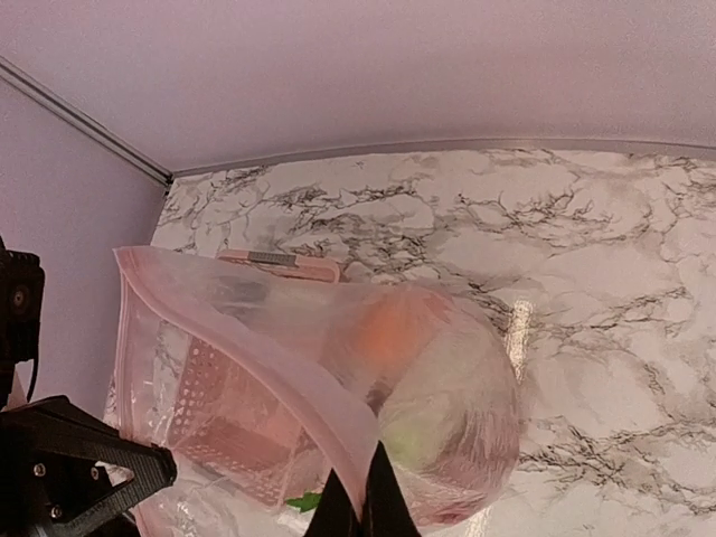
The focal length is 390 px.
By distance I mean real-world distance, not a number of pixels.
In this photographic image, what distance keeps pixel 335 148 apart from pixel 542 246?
362mm

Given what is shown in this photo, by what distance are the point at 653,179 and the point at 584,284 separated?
0.170m

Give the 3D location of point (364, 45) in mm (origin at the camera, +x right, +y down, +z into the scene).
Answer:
(18, -255, 399)

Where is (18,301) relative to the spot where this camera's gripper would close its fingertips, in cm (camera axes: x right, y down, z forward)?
(-15.9, -3.5, 4.3)

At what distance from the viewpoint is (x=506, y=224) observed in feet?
1.434

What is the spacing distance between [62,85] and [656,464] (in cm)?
106.9

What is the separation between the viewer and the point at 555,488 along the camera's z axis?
0.312m

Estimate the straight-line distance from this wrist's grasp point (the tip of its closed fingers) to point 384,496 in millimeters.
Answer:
25

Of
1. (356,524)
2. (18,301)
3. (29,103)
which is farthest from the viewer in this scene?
(29,103)

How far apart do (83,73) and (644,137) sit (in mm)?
878

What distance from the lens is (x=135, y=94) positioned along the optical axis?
22.19 inches

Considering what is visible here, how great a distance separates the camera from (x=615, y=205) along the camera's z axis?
1.242ft

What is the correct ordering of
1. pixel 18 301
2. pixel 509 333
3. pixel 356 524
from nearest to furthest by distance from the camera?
pixel 356 524 → pixel 18 301 → pixel 509 333

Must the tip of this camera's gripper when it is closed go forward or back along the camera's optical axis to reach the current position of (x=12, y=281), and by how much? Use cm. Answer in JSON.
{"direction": "forward", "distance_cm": 3.8}

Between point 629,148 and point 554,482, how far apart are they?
0.408 meters

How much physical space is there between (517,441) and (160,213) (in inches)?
34.29

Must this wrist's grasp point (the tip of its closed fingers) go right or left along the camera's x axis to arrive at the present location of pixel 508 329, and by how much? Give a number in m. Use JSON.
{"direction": "right", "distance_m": 0.174}

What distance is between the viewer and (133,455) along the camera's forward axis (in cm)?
12.8

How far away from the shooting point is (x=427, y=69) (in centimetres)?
41.3

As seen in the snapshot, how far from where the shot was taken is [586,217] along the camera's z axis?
39.2 cm

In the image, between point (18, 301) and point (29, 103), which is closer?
point (18, 301)

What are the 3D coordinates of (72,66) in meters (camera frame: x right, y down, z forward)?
(-0.484, -0.348, 0.491)

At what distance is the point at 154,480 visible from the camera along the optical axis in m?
0.128

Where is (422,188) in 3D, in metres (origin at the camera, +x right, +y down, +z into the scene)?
(0.099, -0.103, 0.507)

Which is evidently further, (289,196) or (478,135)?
(289,196)

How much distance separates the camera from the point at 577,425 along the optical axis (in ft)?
1.072

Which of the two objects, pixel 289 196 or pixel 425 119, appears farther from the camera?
pixel 289 196
